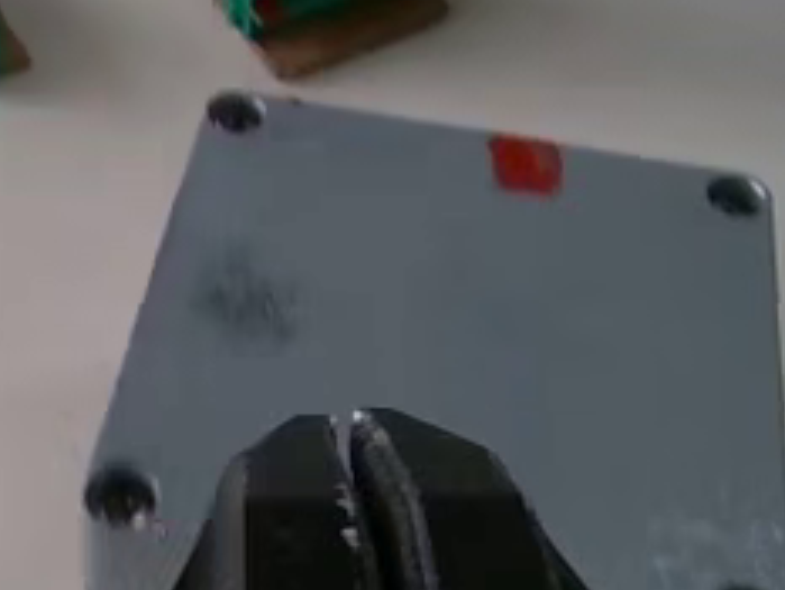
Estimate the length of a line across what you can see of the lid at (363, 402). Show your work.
True size ≈ 7.9 cm
Edges: (113, 386), (782, 431)
Size in the image = √((782 - 113)² + (431 - 386)²) = 671 px
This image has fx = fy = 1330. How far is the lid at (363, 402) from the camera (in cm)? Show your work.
Depth = focal length × true size / size in the image = 1330 × 7.9 / 671 = 15.7 cm
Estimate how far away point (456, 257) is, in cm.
17.1
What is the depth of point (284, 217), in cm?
17.4
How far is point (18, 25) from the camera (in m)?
0.28
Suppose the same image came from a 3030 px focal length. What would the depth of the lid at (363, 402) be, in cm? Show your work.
Depth = focal length × true size / size in the image = 3030 × 7.9 / 671 = 35.7 cm
